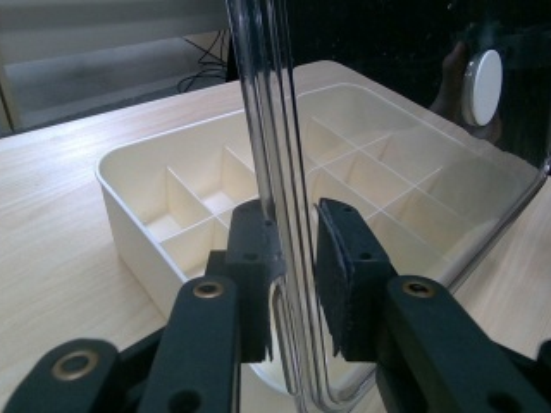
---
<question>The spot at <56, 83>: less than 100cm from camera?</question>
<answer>nope</answer>
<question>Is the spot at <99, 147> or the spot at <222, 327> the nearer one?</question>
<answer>spot at <222, 327></answer>
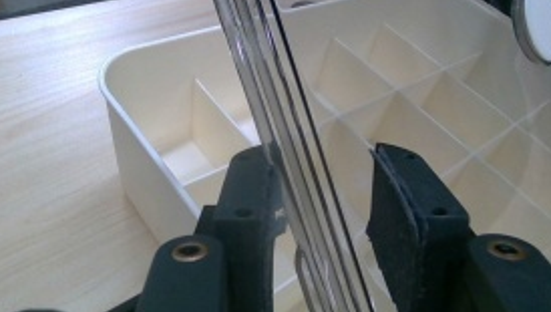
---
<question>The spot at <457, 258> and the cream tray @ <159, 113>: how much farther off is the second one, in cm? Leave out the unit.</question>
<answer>17.1</answer>
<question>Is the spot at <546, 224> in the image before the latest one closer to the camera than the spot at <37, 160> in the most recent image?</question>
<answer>nope</answer>
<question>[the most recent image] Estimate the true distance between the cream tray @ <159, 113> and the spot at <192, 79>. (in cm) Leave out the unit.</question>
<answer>2.7</answer>
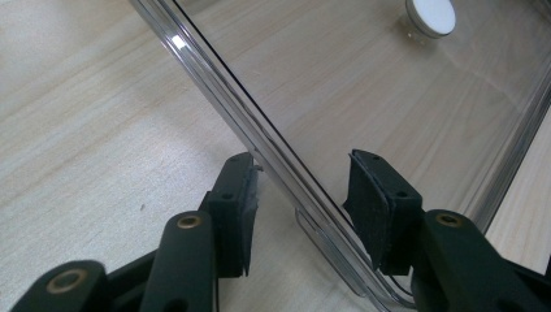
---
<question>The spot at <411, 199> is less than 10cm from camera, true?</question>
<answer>yep</answer>
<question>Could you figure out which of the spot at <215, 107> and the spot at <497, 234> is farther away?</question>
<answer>spot at <497, 234></answer>
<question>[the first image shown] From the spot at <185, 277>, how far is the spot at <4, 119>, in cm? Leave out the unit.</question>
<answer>148.6</answer>
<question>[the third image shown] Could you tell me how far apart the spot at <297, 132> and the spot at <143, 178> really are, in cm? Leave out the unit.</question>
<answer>7.1</answer>
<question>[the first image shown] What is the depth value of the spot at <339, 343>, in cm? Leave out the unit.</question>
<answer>8.4</answer>
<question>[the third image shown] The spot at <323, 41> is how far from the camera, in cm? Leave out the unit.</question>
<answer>16.3</answer>
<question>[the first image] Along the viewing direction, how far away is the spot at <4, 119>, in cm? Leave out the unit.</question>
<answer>129.1</answer>
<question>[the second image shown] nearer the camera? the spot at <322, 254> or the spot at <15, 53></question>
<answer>spot at <322, 254></answer>
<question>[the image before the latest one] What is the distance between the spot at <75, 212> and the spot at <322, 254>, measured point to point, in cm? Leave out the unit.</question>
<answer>18.6</answer>
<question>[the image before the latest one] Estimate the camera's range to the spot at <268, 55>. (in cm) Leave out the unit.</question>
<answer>8.0</answer>
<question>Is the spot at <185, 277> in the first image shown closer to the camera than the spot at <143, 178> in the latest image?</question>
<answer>nope</answer>
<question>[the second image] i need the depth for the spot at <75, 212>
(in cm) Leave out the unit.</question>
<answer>23.4</answer>
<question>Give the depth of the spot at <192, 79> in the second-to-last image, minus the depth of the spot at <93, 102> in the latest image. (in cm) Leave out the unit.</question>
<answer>13.4</answer>
